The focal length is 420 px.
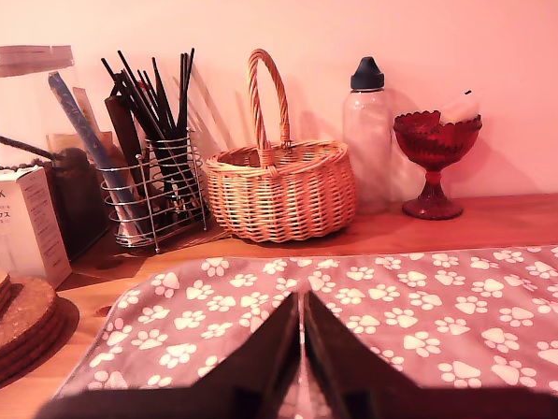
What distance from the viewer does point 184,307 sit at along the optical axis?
42.0 cm

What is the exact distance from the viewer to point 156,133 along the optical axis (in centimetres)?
57.5

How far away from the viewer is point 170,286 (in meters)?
0.444

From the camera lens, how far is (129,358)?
1.168 feet

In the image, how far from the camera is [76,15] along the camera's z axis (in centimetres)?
62.4

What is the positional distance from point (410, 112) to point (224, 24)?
0.998 feet

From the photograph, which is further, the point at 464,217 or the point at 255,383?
the point at 464,217

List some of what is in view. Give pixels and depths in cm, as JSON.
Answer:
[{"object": "paw-print cloth", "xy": [429, 300], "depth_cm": 40.4}, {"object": "basket", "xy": [280, 189], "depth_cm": 51.2}]

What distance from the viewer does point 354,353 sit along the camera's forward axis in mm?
88

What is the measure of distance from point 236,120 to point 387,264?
0.336 m

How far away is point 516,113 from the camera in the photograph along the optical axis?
0.630m

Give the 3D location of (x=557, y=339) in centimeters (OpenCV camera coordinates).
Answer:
(21.7, 10.2, 32.7)

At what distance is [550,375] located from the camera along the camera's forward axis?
0.980 feet

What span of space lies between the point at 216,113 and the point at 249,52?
0.342ft

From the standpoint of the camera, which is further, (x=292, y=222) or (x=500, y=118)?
(x=500, y=118)

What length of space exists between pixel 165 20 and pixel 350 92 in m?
0.288

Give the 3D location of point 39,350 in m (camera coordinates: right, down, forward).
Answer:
(-0.210, 0.124, 0.374)

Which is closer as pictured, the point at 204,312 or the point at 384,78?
the point at 204,312
